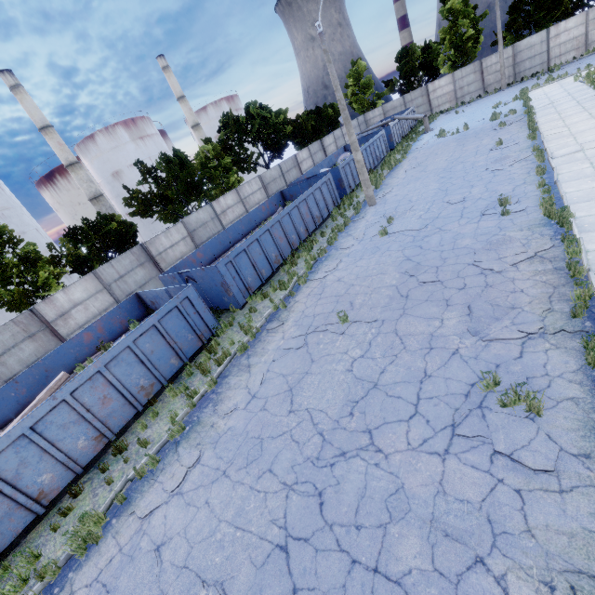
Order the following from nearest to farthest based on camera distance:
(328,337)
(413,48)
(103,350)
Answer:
(328,337), (103,350), (413,48)

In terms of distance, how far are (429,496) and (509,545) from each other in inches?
39.4

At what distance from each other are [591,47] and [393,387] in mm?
44648

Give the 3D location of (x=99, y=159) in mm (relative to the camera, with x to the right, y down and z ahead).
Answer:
(-30256, -21144, 45562)

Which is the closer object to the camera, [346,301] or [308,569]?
[308,569]

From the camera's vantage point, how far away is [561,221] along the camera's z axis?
8.43 meters

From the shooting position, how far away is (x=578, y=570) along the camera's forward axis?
333 centimetres

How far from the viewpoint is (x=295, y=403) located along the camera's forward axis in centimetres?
714

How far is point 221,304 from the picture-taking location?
1313 centimetres

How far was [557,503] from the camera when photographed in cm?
385

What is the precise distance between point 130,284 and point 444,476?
16249 millimetres

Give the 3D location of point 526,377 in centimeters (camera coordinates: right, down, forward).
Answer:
(413, 145, 536)

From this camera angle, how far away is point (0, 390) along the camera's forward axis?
32.2ft

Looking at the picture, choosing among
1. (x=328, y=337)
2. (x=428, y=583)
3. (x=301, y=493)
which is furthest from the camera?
(x=328, y=337)

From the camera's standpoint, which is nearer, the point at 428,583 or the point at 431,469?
the point at 428,583

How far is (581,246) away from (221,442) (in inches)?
394

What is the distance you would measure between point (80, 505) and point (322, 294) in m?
8.95

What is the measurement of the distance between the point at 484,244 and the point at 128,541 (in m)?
11.7

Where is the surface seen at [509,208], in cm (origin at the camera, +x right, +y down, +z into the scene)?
(755, -315, 1057)

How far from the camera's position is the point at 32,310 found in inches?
493

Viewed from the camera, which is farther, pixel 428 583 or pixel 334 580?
pixel 334 580

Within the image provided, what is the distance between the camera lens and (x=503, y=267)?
320 inches

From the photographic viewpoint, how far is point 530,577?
3.42 m
